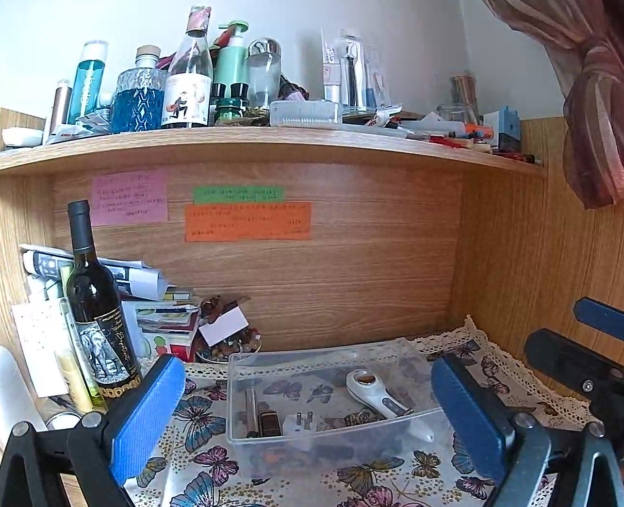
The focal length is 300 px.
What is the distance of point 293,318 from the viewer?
1.714 ft

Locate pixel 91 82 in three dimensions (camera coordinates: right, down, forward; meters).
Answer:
(-0.296, -0.239, 0.270)

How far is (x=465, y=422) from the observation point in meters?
0.074

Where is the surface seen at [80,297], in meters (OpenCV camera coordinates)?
(-0.256, 0.044, 0.253)

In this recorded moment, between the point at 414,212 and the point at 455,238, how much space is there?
11.8 cm

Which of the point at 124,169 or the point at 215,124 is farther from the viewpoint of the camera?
the point at 124,169

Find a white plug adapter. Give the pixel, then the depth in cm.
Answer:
(300, 425), 29.3 cm

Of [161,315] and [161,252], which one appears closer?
[161,315]

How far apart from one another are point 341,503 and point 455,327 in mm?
457

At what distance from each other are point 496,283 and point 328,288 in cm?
30.8

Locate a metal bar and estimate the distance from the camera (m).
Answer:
[252, 407], 0.355 m

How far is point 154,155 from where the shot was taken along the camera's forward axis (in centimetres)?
29.7

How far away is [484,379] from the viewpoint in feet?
1.312

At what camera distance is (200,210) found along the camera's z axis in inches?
17.57

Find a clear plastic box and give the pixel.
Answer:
[260, 444]

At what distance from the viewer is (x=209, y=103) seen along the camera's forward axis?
0.272 meters

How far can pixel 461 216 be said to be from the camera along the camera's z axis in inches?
21.70

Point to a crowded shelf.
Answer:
(260, 143)

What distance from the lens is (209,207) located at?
449 millimetres

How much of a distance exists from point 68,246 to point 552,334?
0.612 m

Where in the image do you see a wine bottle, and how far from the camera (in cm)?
[98,318], 26.2 cm
